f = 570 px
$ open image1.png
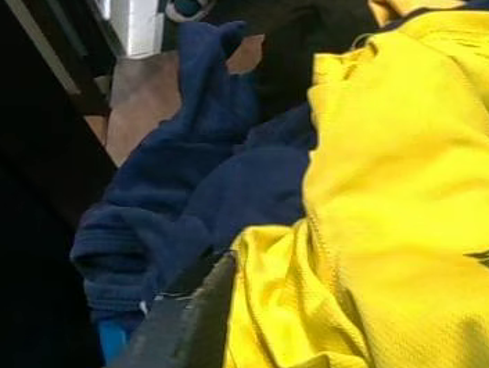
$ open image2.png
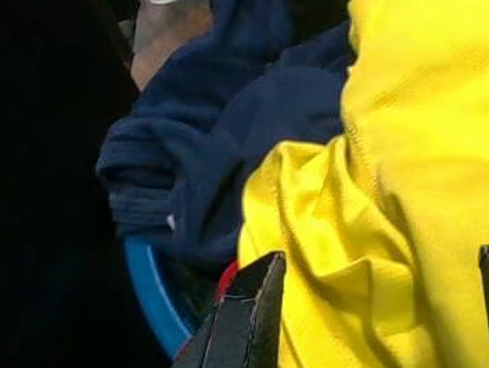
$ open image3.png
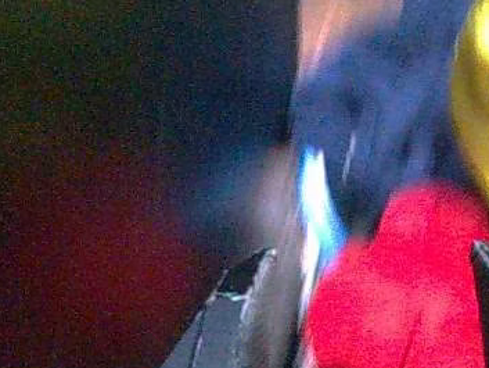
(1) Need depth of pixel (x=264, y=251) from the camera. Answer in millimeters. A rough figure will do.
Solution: 106
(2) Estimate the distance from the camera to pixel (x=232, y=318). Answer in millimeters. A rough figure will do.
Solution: 84
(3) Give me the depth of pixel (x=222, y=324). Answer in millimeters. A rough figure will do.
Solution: 83
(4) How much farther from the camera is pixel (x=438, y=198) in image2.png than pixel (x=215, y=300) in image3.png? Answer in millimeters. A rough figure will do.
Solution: 73
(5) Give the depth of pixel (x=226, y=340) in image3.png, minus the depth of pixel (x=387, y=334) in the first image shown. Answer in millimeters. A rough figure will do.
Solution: -88
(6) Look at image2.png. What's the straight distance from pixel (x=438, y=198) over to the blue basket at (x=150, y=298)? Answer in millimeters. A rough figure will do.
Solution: 142
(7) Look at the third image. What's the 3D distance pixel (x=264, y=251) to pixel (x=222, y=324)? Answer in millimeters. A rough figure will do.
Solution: 25
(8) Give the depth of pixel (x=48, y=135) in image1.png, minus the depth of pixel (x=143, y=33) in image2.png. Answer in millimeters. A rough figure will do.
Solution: -735
